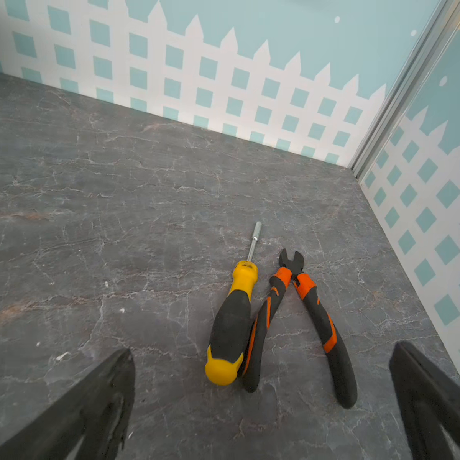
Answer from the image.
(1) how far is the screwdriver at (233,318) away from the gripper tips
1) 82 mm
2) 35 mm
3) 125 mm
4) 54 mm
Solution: 3
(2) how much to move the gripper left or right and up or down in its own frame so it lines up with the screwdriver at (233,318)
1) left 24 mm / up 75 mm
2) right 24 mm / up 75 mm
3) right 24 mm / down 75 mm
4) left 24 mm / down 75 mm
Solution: 4
